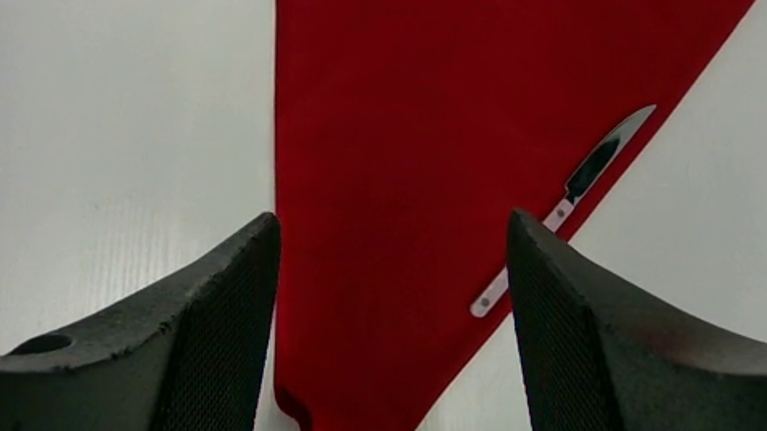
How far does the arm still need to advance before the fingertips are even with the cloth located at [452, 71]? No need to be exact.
28cm
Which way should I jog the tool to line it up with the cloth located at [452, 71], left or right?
Right
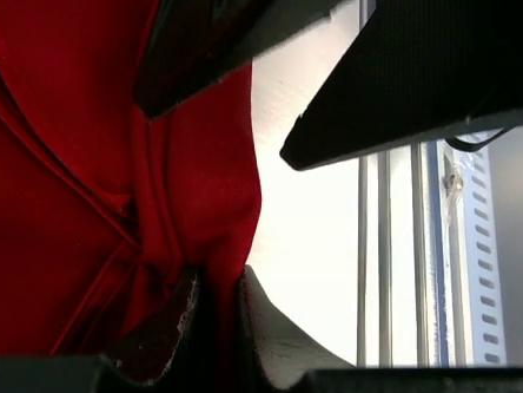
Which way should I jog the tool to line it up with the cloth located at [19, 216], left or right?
Left
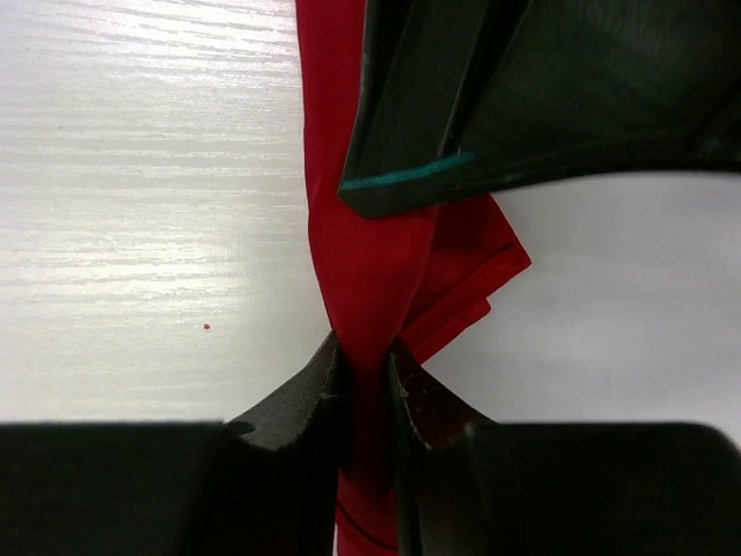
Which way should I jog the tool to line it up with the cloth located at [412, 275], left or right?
Right
